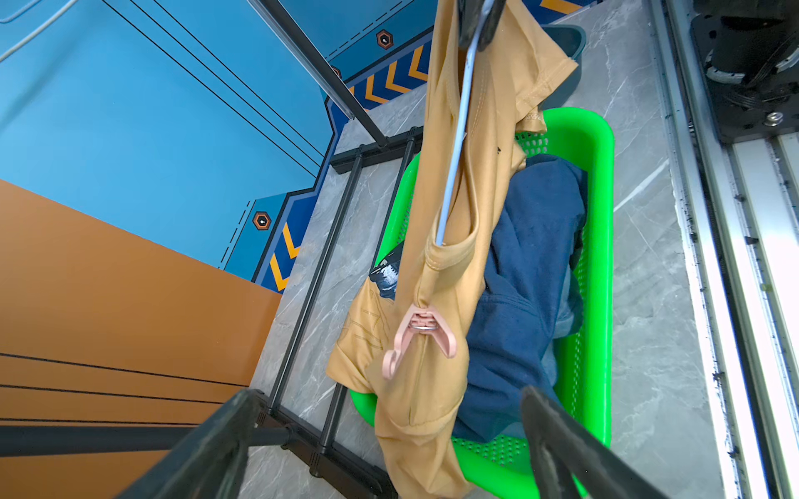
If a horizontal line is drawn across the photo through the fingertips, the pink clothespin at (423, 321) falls above it.
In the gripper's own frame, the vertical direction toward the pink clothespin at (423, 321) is down.
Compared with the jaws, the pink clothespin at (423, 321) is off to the right.
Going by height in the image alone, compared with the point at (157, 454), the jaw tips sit higher.
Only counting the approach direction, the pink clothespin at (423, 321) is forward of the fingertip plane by 7.0 cm.
